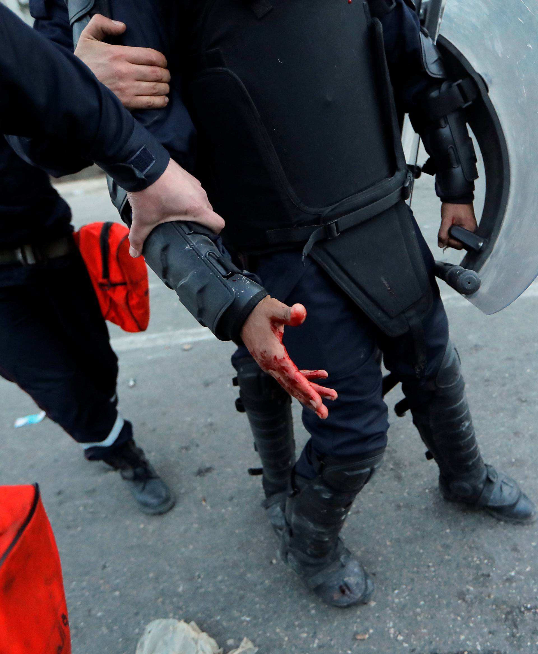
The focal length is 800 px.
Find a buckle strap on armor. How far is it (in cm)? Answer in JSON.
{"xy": [337, 223], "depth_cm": 164.8}
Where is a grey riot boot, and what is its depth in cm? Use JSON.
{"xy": [464, 449], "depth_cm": 202.2}
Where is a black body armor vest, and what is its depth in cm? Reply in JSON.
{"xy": [309, 144], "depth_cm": 161.5}
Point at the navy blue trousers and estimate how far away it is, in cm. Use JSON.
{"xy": [348, 354], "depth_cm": 173.2}
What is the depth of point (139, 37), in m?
1.495
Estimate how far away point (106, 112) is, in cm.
137.4
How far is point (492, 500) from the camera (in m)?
2.104
